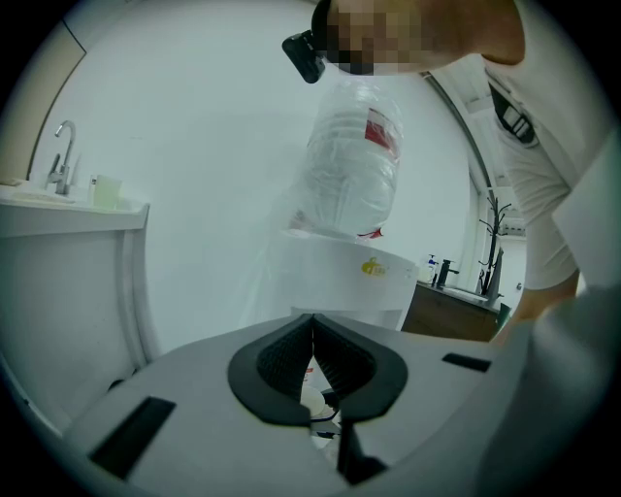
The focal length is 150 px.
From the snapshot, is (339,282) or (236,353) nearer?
(236,353)

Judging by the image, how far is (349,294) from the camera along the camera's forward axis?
221 mm

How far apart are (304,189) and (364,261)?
186mm

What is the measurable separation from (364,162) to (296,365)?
31.0 cm

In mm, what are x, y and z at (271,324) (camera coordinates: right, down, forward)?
(-27, 52, 90)

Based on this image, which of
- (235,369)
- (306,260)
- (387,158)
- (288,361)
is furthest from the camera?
(387,158)

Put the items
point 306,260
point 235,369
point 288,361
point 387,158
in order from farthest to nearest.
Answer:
point 387,158
point 306,260
point 288,361
point 235,369

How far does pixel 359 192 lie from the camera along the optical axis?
25.3 cm

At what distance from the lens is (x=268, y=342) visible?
68 millimetres

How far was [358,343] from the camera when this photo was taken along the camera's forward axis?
66 millimetres

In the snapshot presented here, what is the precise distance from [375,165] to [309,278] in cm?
24.5

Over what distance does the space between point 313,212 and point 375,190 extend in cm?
12.8

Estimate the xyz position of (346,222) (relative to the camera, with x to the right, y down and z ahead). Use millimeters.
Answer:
(74, -51, 297)

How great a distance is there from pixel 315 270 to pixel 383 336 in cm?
13.3

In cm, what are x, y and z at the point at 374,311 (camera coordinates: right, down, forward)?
(11.8, 12.1, 25.0)

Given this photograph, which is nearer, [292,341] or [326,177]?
[292,341]

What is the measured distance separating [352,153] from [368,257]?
0.192 meters

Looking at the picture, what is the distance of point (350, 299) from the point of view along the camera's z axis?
22.4 centimetres

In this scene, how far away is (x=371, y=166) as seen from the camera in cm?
24.8

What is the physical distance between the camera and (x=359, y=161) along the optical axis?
0.797ft

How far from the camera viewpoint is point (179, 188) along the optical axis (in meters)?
0.317

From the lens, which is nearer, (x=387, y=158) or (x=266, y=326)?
(x=266, y=326)

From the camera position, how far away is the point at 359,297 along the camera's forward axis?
229 millimetres
